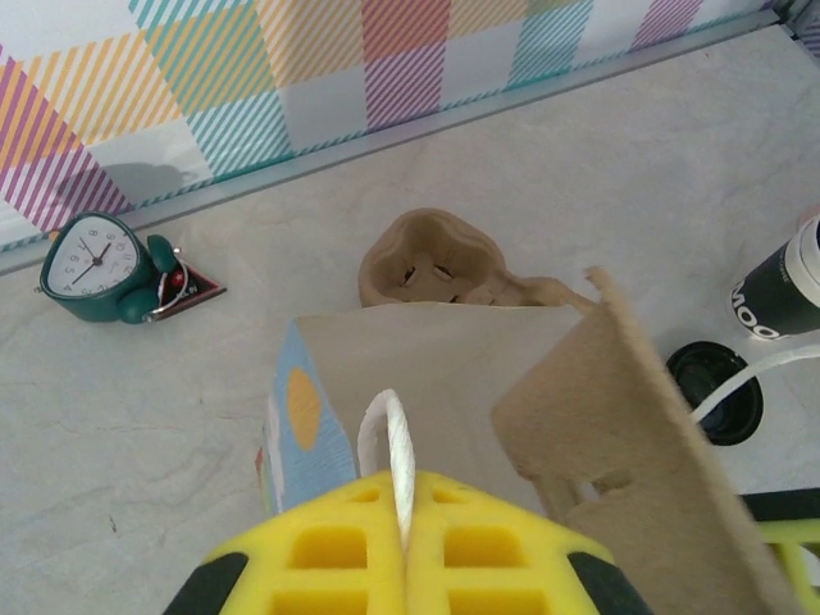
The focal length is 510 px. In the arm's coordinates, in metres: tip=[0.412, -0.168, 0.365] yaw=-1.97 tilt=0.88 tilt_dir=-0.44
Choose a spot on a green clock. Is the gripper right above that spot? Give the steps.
Green clock: at (100, 274)
Spot straight below the gripper: (385, 527)
Gap right in the picture ≈ -0.240 m
Gap up in the picture ≈ 0.194 m
Picture right, in the arm's axes = (cos(yaw), sin(yaw)) = (cos(-1.97), sin(-1.97)) = (-0.389, -0.921)
Picture up, in the arm's axes = (-sin(yaw), cos(yaw)) = (0.921, -0.389)
Move = gap right * picture right + gap up * picture up = -0.240 * (-0.389, -0.921) + 0.194 * (0.921, -0.389) = (0.272, 0.146) m
Target = tip + move = (0.412, -0.168) + (0.272, 0.146) = (0.684, -0.022) m
Distance to move = sqrt(0.272^2 + 0.146^2) = 0.309 m
Lined up (within 0.02 m)? 0.309 >= 0.02, so no
